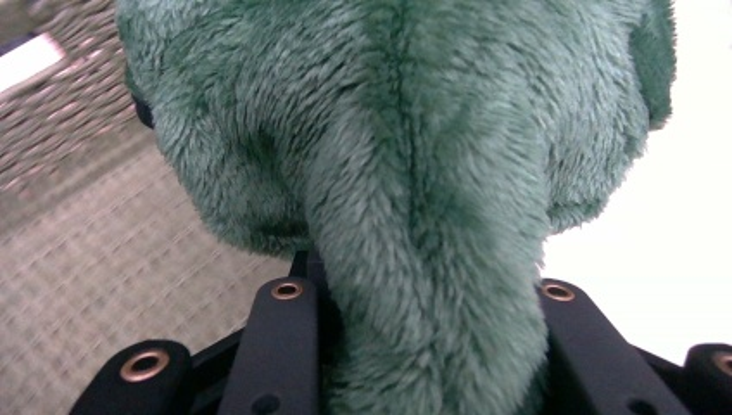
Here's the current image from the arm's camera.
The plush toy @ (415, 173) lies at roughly 0.071 metres from the camera.
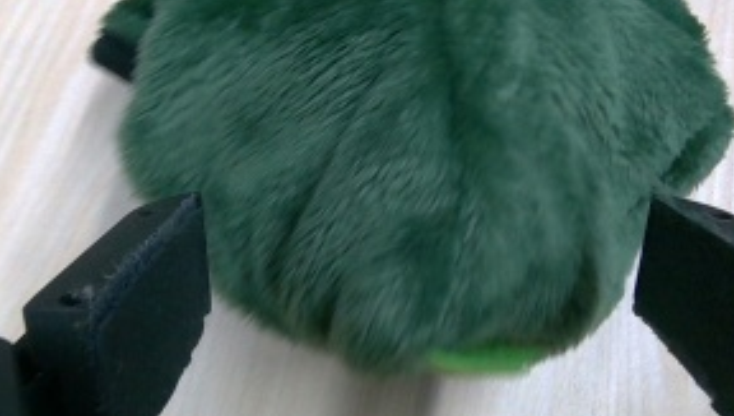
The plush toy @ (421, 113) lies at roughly 0.114 metres from the camera.
